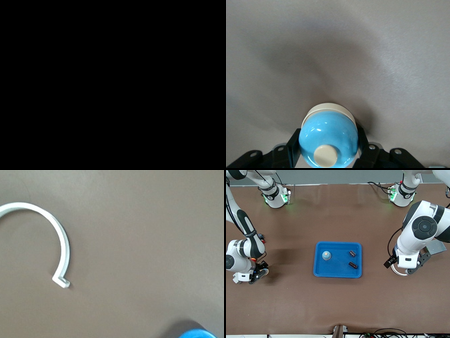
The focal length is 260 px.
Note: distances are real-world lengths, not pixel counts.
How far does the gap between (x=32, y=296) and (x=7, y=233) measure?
12.1 cm

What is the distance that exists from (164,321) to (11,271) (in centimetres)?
29.0

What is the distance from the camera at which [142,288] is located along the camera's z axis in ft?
1.469

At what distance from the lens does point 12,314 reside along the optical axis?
469 mm

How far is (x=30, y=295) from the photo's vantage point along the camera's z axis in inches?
18.27

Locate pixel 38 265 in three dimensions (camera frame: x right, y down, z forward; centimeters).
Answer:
(-13.2, 2.1, 46.0)

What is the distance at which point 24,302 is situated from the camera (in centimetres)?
46.6

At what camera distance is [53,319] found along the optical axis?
18.23 inches

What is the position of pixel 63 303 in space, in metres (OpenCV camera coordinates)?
(-0.088, 0.090, 0.460)

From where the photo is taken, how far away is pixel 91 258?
452mm

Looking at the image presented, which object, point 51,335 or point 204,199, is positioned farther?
point 51,335

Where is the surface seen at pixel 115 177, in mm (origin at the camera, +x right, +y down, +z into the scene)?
(5, -127, 442)

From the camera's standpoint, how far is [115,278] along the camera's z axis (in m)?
0.450

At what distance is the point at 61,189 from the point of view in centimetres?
45.0

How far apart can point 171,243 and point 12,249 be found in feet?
0.921

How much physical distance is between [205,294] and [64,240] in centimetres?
25.6

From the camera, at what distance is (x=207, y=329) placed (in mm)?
443

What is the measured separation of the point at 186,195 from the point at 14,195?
294mm

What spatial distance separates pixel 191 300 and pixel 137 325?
0.339 ft
